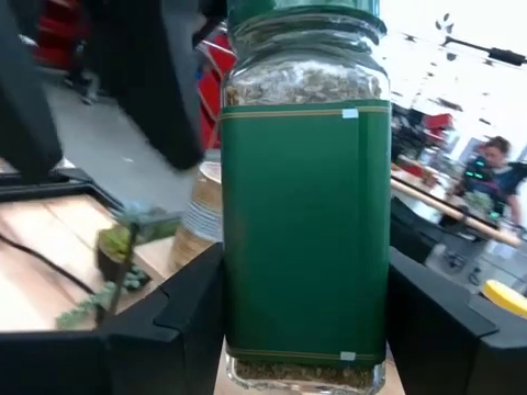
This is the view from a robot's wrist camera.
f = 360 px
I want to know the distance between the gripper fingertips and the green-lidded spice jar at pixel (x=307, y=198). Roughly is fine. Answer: 3cm
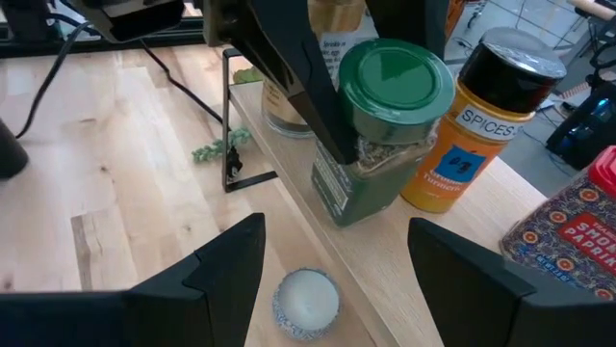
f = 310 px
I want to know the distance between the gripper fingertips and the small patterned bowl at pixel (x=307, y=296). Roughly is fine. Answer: 20cm
